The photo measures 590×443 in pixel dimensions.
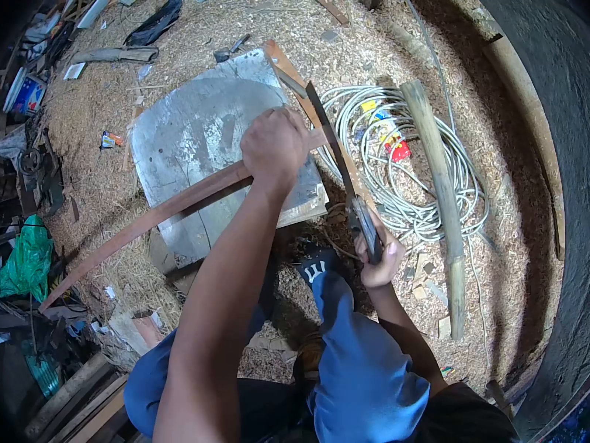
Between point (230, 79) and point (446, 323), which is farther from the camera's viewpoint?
point (446, 323)

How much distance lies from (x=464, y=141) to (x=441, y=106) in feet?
0.362

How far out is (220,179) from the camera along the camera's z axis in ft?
1.136

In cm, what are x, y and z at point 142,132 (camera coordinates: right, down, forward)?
(-29.9, -17.3, 34.5)

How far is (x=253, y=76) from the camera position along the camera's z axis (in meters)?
0.327

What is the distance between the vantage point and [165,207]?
35.2 cm

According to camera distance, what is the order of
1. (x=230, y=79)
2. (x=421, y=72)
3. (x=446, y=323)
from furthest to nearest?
(x=446, y=323), (x=421, y=72), (x=230, y=79)

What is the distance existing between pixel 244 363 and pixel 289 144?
31.41 inches

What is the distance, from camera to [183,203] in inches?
13.95

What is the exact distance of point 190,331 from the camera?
167 millimetres

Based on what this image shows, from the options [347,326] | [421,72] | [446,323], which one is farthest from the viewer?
[446,323]

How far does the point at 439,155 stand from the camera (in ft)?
1.304

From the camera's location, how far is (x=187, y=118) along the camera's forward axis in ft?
1.124

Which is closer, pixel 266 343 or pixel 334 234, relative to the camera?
pixel 334 234

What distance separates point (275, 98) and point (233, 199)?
181 mm

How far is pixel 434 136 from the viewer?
15.15 inches

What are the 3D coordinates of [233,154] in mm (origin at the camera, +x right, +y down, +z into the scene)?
(-102, -110, 356)

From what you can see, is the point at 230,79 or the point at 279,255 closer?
the point at 230,79

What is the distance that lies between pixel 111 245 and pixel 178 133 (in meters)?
0.282

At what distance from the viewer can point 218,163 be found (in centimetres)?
35.8

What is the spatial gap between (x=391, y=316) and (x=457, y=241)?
0.280m

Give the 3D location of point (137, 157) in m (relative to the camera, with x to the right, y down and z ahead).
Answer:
(-0.310, -0.126, 0.354)

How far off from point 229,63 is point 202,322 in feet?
1.309
